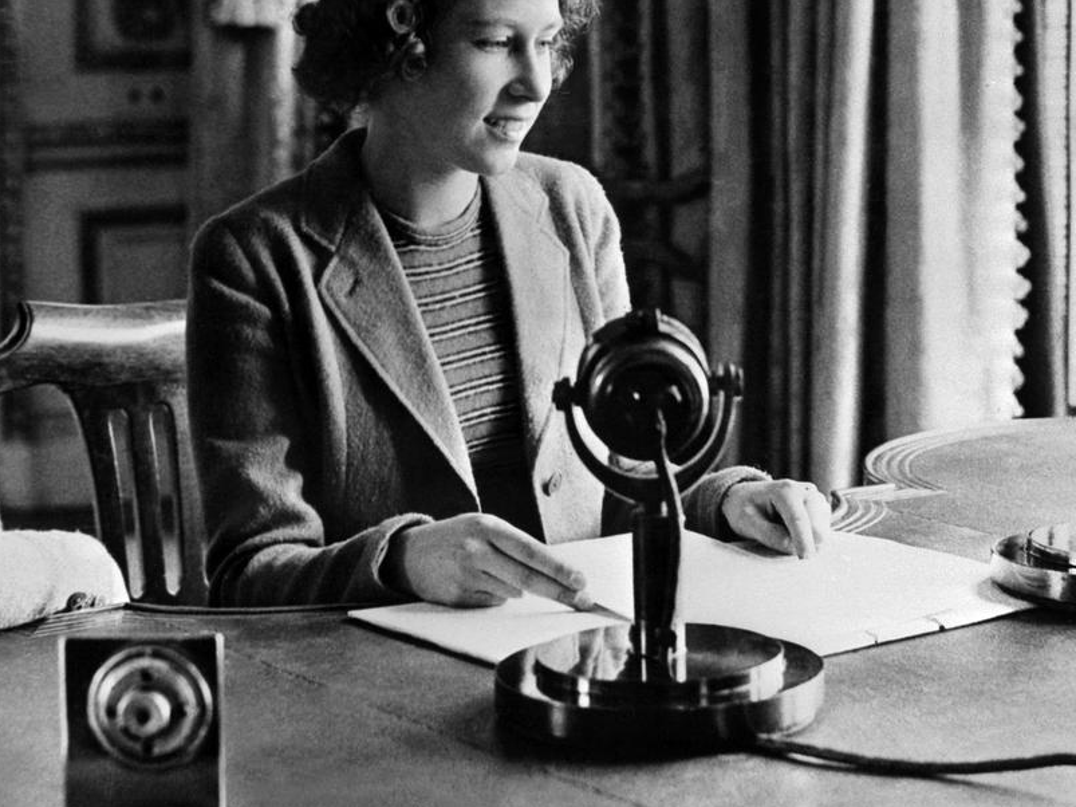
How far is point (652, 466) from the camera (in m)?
1.28
